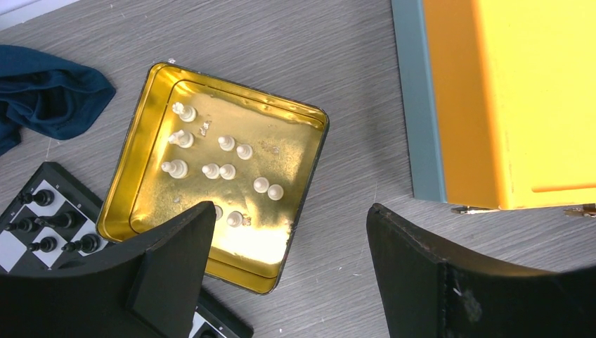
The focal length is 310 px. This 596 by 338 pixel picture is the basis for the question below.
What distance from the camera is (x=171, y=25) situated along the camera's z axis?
1.087 feet

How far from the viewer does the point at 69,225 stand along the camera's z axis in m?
0.30

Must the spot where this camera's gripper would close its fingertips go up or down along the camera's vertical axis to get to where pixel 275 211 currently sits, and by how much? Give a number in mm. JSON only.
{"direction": "down", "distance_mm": 21}

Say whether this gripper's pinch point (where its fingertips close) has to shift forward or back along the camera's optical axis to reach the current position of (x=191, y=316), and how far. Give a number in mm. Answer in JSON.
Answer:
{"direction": "back", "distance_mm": 31}

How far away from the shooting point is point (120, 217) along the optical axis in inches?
11.90

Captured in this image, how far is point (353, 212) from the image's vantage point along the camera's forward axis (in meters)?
0.31

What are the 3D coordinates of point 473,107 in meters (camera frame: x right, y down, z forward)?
(0.106, -0.039, 0.178)

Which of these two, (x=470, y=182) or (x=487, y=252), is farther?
(x=487, y=252)

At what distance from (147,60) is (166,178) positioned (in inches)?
5.21

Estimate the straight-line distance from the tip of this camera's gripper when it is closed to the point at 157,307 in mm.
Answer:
75

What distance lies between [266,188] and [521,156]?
213mm

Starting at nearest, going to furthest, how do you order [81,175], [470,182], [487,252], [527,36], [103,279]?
[103,279]
[527,36]
[470,182]
[487,252]
[81,175]

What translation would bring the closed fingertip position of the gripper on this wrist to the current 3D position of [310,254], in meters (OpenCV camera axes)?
(0.019, 0.065, 0.161)

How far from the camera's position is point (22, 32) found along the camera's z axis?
1.122 feet

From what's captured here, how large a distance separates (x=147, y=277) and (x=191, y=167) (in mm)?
248

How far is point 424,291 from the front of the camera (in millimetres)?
84

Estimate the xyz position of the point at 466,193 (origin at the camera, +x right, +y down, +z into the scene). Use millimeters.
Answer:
(112, 14, 197)

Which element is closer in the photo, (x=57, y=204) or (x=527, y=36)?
(x=527, y=36)

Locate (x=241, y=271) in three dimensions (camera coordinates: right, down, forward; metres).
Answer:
(-0.053, 0.099, 0.304)

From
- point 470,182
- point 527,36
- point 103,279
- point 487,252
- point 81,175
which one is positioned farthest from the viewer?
point 81,175

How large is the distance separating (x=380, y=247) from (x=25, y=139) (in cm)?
40.0

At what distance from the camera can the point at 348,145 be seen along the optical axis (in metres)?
0.31

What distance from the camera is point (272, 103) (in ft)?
0.98

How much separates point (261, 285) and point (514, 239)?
0.827 feet

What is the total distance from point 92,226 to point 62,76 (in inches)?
6.04

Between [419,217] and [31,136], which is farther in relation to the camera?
[31,136]

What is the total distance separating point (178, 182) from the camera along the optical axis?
318mm
